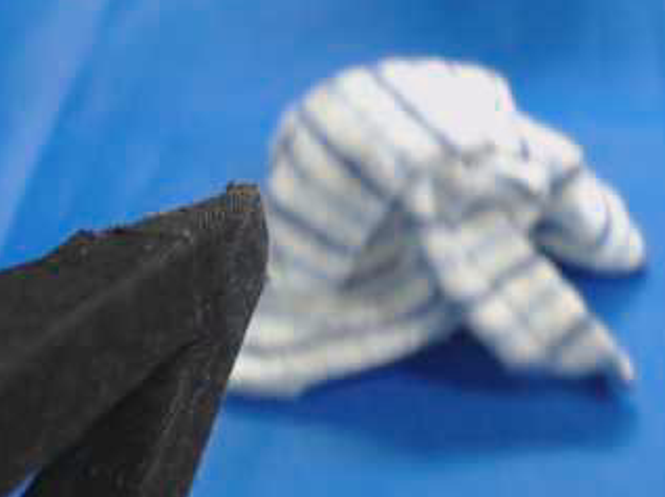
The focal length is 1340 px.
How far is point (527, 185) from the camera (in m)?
0.44
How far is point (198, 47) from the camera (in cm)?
59.1
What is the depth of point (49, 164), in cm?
53.1
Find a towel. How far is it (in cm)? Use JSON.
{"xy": [418, 198], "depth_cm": 43.5}
